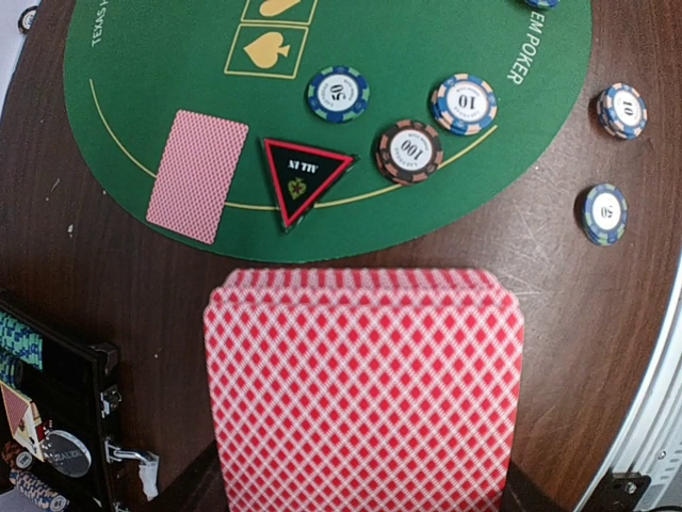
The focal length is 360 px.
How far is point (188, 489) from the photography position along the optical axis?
0.06 m

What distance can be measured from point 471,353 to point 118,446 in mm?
345

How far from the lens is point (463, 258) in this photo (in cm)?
23.3

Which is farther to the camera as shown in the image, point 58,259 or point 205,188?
point 58,259

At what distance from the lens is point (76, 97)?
0.24 meters

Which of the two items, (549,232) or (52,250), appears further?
(52,250)

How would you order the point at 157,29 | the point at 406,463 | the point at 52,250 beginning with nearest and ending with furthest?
1. the point at 406,463
2. the point at 157,29
3. the point at 52,250

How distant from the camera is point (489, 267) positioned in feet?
0.76

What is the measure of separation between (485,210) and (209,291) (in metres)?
0.20

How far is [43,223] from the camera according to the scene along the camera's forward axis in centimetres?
25.9

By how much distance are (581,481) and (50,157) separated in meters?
0.59

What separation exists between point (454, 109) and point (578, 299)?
163mm

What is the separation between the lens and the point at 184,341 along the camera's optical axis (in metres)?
0.26

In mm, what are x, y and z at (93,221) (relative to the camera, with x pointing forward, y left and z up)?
(253, 221, 39)

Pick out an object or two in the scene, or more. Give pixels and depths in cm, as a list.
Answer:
- black-red triangle marker (298, 179): 22.2 cm

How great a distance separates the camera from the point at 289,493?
0.07 metres

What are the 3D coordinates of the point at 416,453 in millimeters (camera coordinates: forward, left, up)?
(64, -13, -37)

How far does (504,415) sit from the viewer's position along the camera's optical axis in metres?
0.06
